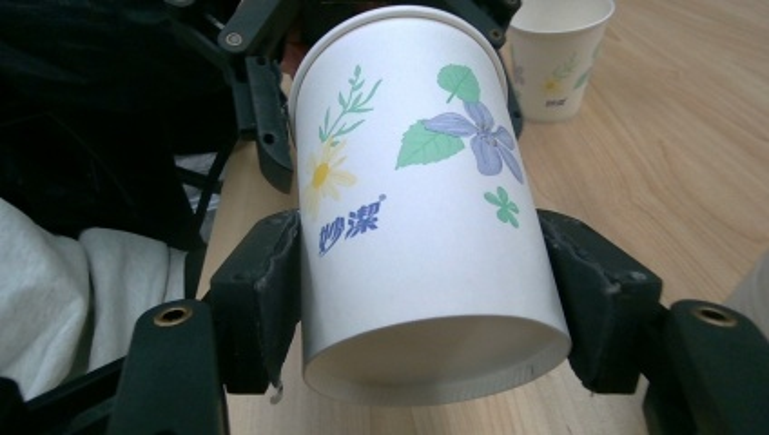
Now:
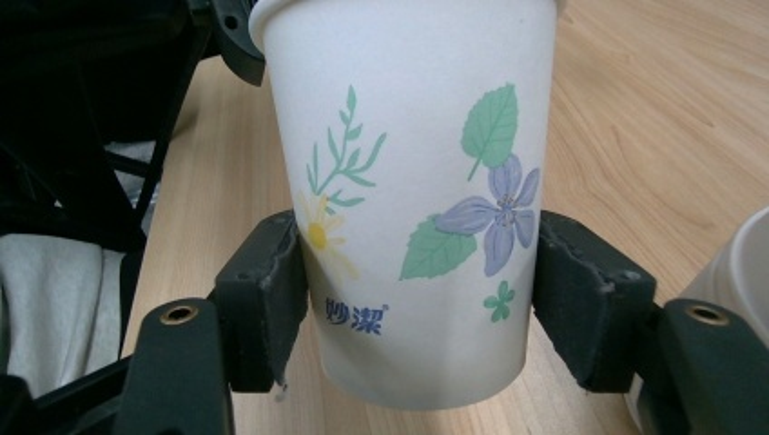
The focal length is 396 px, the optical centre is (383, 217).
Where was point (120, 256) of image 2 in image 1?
[183, 254]
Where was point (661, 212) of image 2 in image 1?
[710, 226]
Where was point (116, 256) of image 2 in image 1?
[180, 254]
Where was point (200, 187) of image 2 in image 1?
[258, 192]
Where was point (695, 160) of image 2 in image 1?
[749, 174]
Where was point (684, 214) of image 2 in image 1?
[736, 228]
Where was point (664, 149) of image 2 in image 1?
[715, 163]
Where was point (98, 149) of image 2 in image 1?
[168, 157]
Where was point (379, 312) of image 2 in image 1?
moved
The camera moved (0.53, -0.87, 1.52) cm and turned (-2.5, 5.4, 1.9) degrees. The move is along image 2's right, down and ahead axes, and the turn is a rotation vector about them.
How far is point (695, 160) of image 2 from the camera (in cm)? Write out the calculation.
Same point in image 1: (749, 174)
Lens distortion: small
Corrected for the turn = (749, 174) rotated by (2.5, -5.4, -1.9) degrees = (685, 150)
Shift in x = 685 - 695 = -10 px
Pixels from centre = 685 - 383 = 302 px
Depth = (focal length × move right - pixels from centre × move ahead) / shift = (396 × 0.53 - 302 × 1.52) / (-10) = (209.88 - 459.04) / (-10) = -249.16 / (-10) = 24.9 cm
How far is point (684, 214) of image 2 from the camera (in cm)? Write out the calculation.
Same point in image 1: (736, 228)
Lens distortion: small
Corrected for the turn = (736, 228) rotated by (2.5, -5.4, -1.9) degrees = (674, 200)
Shift in y = 200 - 214 = -14 px
Pixels from centre = 200 - 217 = -17 px
Depth = (focal length × move down - pixels from centre × move ahead) / shift = (396 × (-0.87) - (-17) × 1.52) / (-14) = (-344.52 - (-25.84)) / (-14) = -318.68 / (-14) = 22.8 cm
